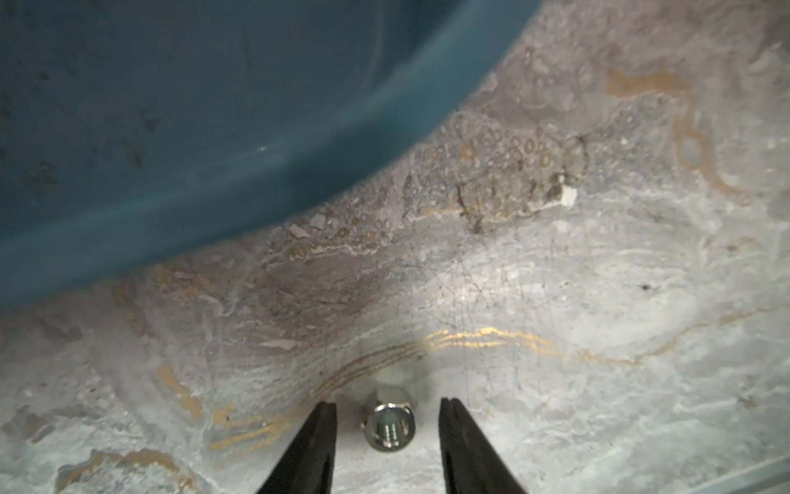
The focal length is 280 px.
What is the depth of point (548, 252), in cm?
9.7
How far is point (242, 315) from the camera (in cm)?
9.0
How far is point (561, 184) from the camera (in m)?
0.092
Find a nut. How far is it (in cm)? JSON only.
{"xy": [388, 427], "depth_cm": 10.4}
